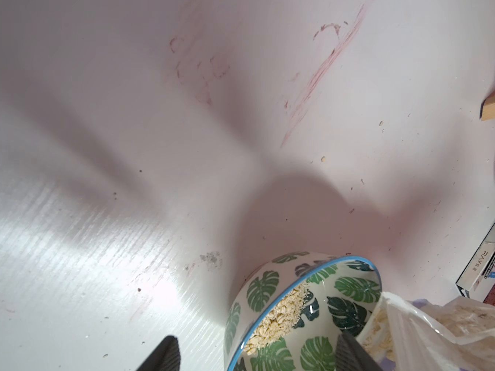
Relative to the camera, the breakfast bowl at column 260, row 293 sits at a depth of 0.13 metres.
